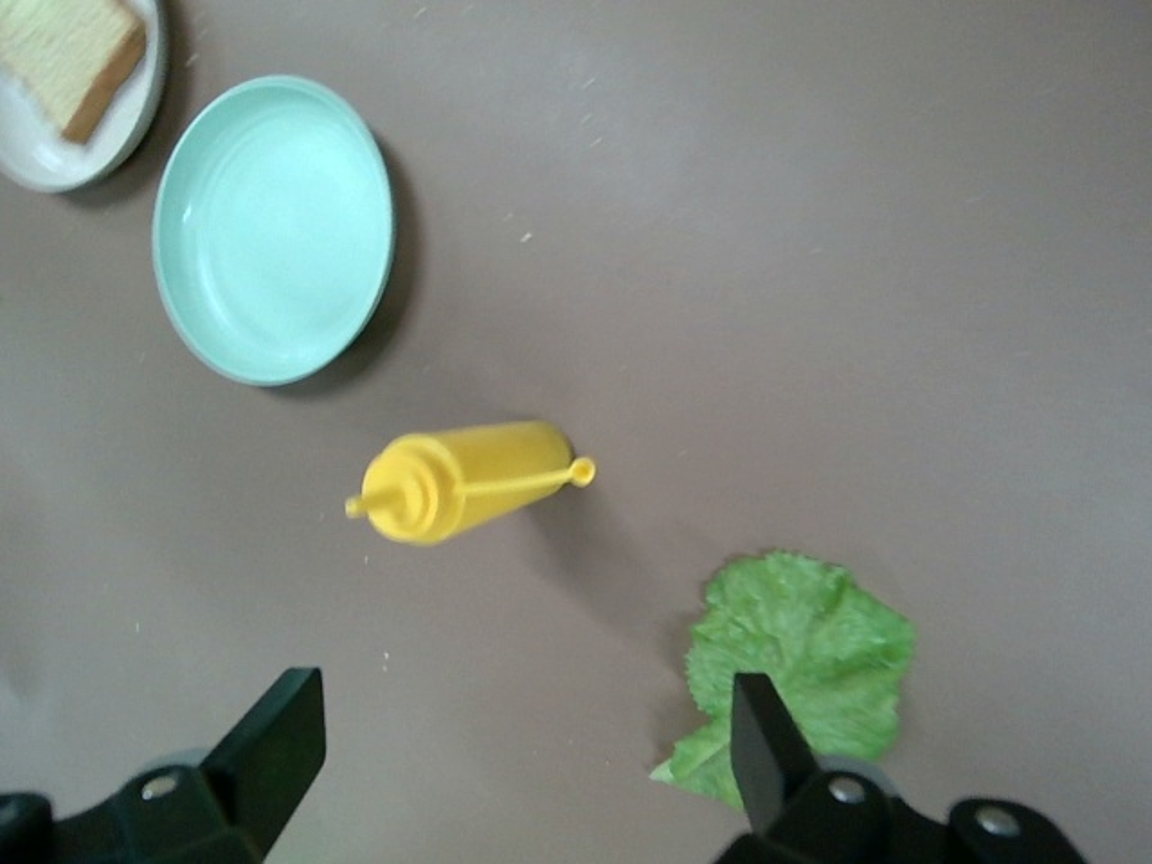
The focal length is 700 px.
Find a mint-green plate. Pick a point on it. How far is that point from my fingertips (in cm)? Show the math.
Where the fingertips would meet: at (534, 688), depth ≈ 16.4 cm
Mint-green plate: at (274, 206), depth ≈ 48.2 cm
Ahead = object depth − fingertip depth = 48.2 − 16.4 = 31.8 cm
Right of the fingertips ≈ -20.2 cm
Down from the fingertips ≈ -21.9 cm
Distance = √(ahead² + right² + down²) = √(31.8² + (-20.2)² + (-21.9)²) = 43.6 cm
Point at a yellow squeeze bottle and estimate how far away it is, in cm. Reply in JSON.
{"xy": [434, 485], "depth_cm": 28.7}
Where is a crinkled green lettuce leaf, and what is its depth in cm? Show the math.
Pixel: (789, 616)
Opposite edges: (687, 659), (897, 715)
Size in pixels = √((897 − 687)² + (715 − 659)²) = 217 px
Actual size ≈ 11.1 cm
Distance = focal length × actual size / size in pixels = 700 × 11.1 / 217 = 35.8 cm
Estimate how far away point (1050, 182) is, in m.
0.333
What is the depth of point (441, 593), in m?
0.461
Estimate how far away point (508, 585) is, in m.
0.444
